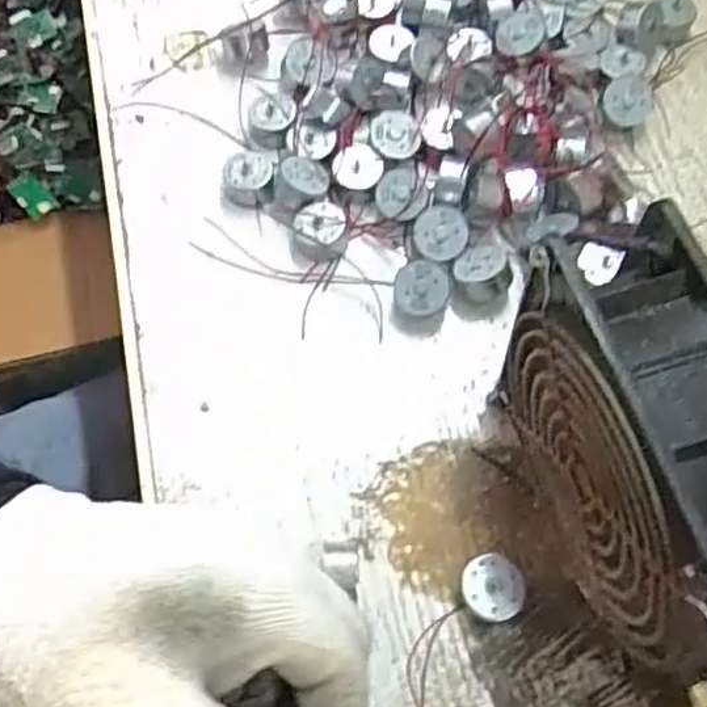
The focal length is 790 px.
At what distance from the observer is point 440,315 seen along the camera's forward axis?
34.4 cm

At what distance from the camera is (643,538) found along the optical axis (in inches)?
8.43

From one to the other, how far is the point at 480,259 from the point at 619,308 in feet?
0.402

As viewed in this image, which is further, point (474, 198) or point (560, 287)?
point (474, 198)

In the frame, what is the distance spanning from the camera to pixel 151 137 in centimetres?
39.1

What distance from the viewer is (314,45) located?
15.06 inches

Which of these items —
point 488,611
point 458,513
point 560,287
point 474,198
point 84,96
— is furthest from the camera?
point 84,96

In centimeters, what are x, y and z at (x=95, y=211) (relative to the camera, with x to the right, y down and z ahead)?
(-18.3, -10.1, 56.1)

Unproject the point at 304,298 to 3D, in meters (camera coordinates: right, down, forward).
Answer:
(-0.022, -0.025, 0.355)

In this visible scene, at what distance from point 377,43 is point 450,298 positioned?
14.5 centimetres

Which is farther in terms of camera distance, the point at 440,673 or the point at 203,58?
the point at 203,58

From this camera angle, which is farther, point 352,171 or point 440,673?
point 352,171

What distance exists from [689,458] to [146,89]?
12.58 inches

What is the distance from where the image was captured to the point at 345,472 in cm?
32.0

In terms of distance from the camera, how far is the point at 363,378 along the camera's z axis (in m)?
0.338

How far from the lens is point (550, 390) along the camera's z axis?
0.834 feet

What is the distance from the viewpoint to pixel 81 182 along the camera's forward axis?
0.564 m

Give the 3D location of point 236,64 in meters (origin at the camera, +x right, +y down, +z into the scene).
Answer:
(-0.059, -0.146, 0.398)

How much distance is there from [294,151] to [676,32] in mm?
207

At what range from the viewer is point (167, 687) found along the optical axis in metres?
0.212

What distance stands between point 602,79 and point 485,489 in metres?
0.210

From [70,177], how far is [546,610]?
440 millimetres

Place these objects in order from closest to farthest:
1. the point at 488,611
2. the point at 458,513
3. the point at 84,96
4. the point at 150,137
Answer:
the point at 488,611 → the point at 458,513 → the point at 150,137 → the point at 84,96
